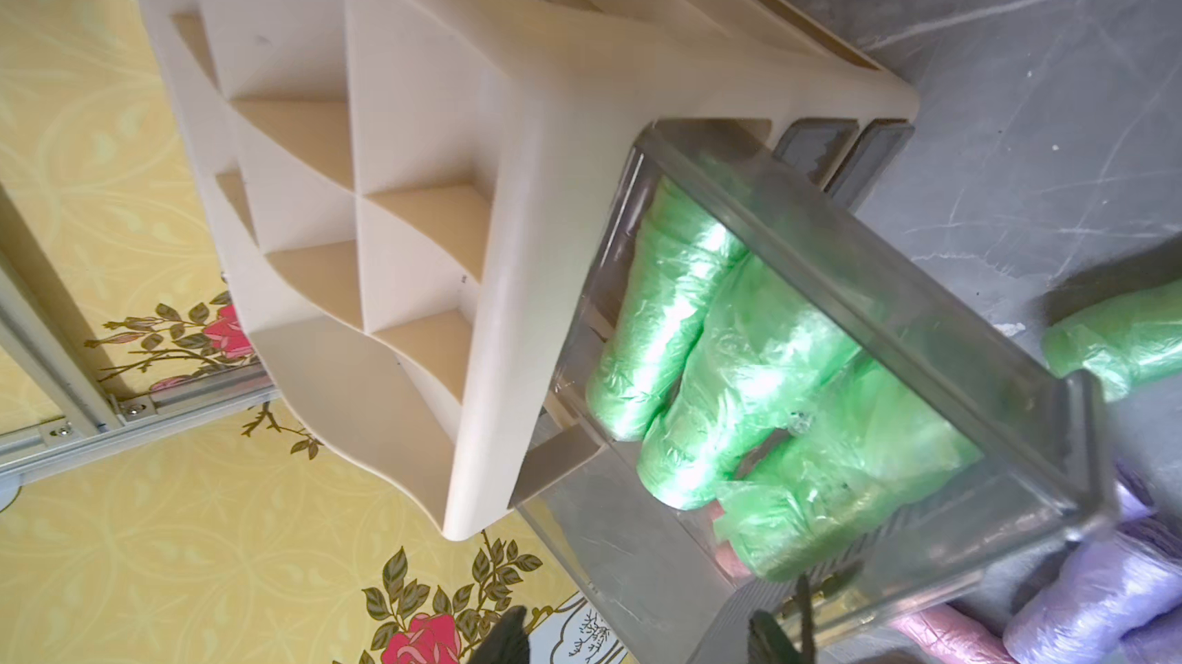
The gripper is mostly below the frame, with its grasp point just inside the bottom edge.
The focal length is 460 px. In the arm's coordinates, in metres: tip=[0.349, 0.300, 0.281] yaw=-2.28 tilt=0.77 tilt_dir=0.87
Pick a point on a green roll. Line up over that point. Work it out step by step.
Green roll: pixel (1159, 331)
Where the gripper would land: (807, 457)
Error right in the image ≈ 0.077 m
Error up in the image ≈ 0.016 m
Image right, in the arm's axes = (cos(yaw), sin(yaw)) = (cos(-2.28), sin(-2.28)) = (-0.651, -0.759)
Image up, in the arm's axes = (-sin(yaw), cos(yaw)) = (0.759, -0.651)
Move = error right × image right + error up × image up = 0.077 × (-0.651, -0.759) + 0.016 × (0.759, -0.651) = (-0.038, -0.069) m
New position = tip + move = (0.349, 0.300) + (-0.038, -0.069) = (0.311, 0.231) m
Distance to move = √((-0.038)² + (-0.069)²) = 0.079 m
Lined up before the move (within 0.02 m)? 0.079 ≥ 0.02, so no
